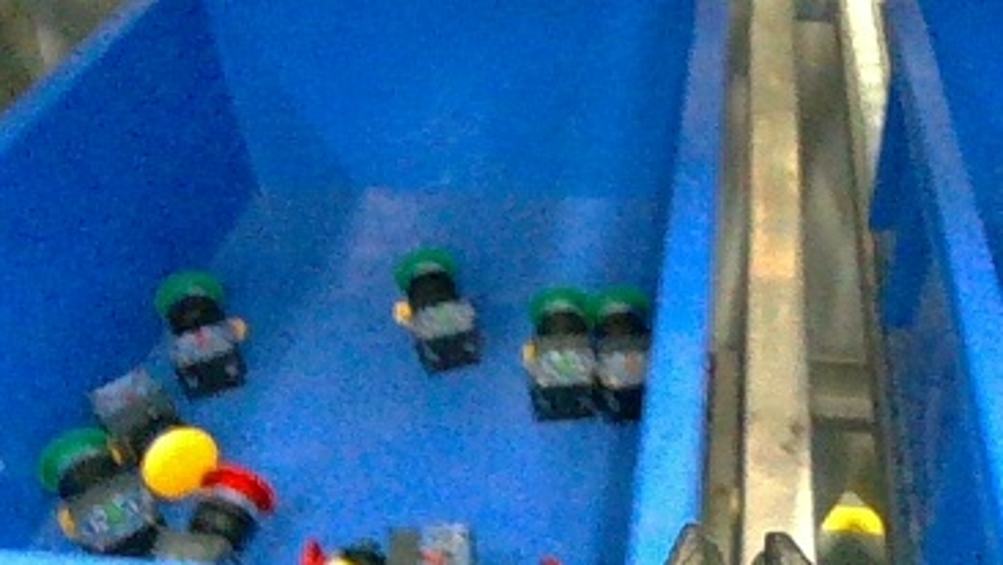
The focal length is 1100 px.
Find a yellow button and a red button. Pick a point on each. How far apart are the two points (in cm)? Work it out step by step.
Yellow button: at (176, 459), depth ≈ 54.5 cm
Red button: at (237, 497), depth ≈ 53.4 cm
Difference across the image ≈ 3.8 cm
Depth difference = 54.5 - 53.4 = 1.1 cm
Straight-line distance = √(difference across the image² + depth difference²) = √(3.8² + 1.1²) = 4.0 cm
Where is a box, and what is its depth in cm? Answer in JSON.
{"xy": [1001, 470], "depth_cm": 35.3}
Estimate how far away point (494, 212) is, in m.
0.779
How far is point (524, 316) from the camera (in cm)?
68.4
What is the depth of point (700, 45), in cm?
63.7
